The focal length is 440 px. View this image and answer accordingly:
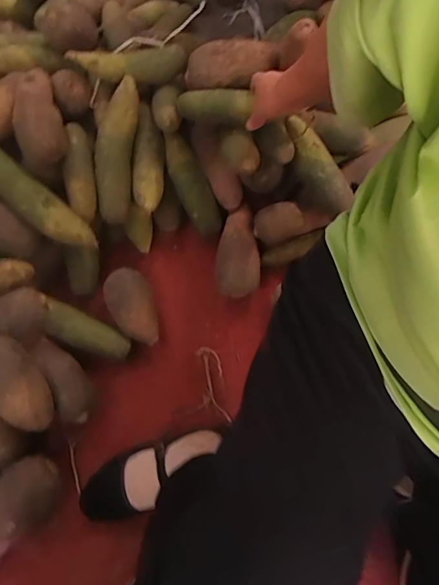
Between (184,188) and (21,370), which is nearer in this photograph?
(21,370)

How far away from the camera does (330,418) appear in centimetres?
35.8

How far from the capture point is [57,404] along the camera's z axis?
24.84 inches

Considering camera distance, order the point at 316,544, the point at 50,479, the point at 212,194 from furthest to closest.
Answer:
the point at 212,194, the point at 50,479, the point at 316,544

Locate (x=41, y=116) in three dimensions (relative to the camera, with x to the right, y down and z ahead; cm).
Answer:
(-26.2, -26.0, 65.1)

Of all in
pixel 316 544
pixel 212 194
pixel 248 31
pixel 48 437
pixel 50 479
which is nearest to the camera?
pixel 316 544

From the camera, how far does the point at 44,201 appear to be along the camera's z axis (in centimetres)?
67.8

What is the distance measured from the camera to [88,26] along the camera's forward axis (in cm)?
78.8

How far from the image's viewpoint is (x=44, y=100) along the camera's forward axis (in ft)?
2.212

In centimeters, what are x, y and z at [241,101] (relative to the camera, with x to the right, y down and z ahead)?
(3.4, -29.8, 68.1)

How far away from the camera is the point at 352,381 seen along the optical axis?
1.199 ft

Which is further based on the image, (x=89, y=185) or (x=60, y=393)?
(x=89, y=185)

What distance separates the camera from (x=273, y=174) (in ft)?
2.414

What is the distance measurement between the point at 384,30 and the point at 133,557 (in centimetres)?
65.7

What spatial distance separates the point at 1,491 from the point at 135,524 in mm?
185

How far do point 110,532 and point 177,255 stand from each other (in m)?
0.454

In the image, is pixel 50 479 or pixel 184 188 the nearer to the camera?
pixel 50 479

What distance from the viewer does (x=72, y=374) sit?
648mm

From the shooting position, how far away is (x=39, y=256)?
28.57 inches

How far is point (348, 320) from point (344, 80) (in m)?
0.189

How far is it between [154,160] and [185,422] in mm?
431

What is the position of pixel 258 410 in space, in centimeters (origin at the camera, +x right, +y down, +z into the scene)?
(3.3, 10.0, 36.9)

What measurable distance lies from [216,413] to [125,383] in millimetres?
164
